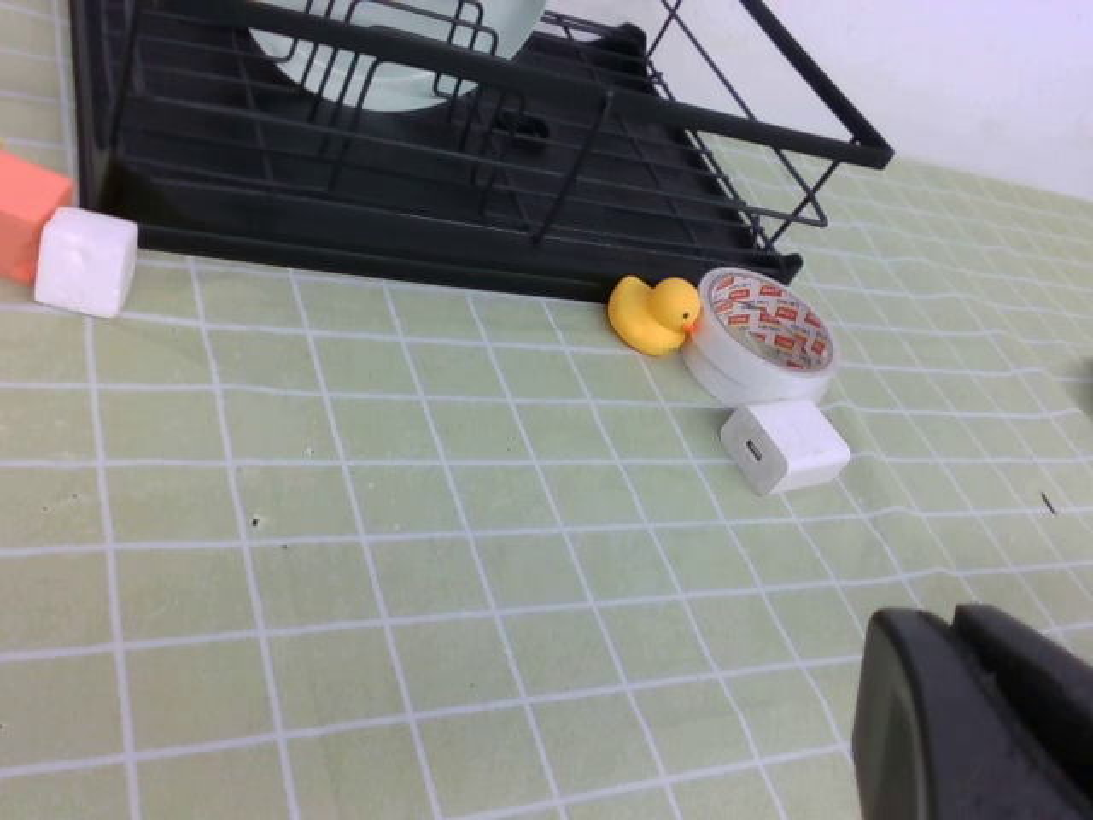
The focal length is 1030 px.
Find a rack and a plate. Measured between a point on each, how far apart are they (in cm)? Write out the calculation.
Rack: at (461, 205), depth ≈ 58.1 cm
Plate: at (400, 86), depth ≈ 62.0 cm
Offset across the image ≈ 8.9 cm
Depth offset = 62.0 − 58.1 = 3.9 cm
Distance = √(offset across the image² + depth offset²) = √(8.9² + 3.9²) = 9.7 cm
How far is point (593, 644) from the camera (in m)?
0.44
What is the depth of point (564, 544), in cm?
46.9
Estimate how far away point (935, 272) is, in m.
0.85
